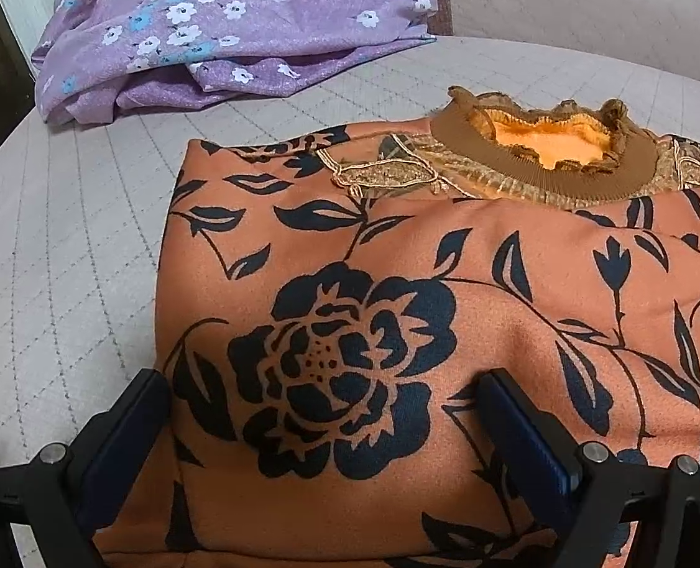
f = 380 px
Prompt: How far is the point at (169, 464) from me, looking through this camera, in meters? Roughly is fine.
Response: 0.10 meters

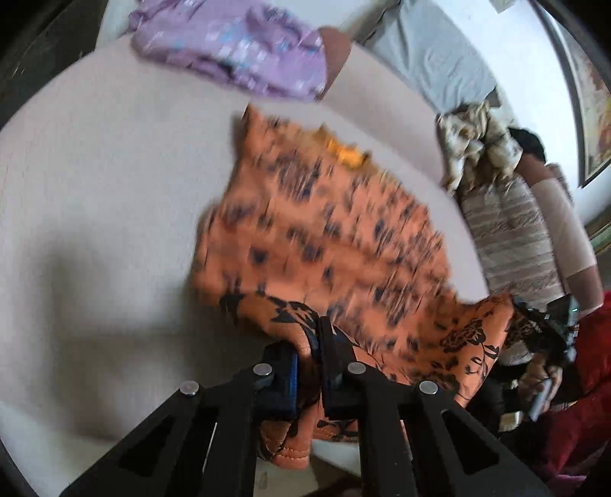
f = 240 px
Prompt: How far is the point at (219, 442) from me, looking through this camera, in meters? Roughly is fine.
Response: 0.05 meters

